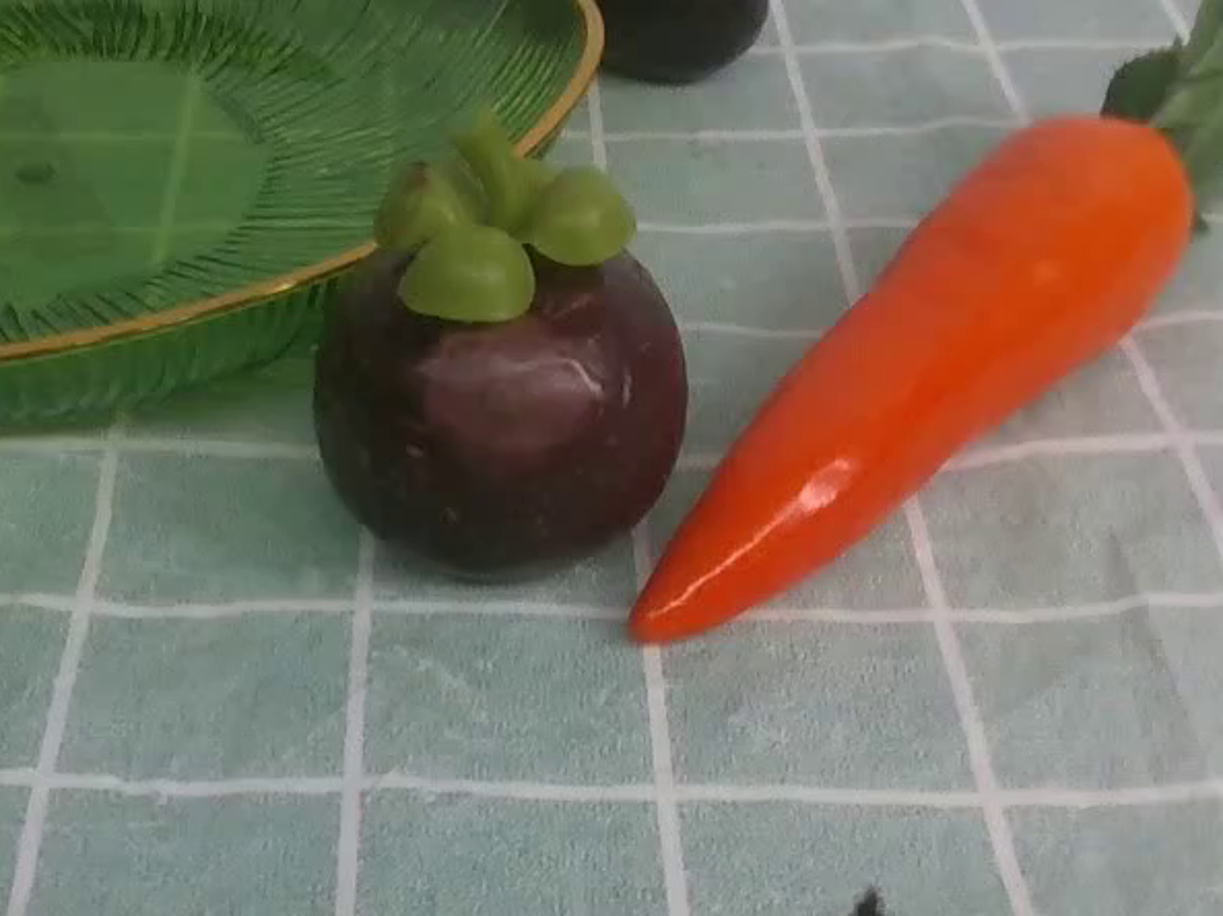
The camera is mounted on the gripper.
In terms of width, is the mangosteen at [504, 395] larger than 30 mm?
=> yep
To place the orange carrot at the mangosteen, which direction across the image would it travel, left or right?
=> left
The orange carrot won't move. To reach it, does the mangosteen go up or down in the image?
=> up
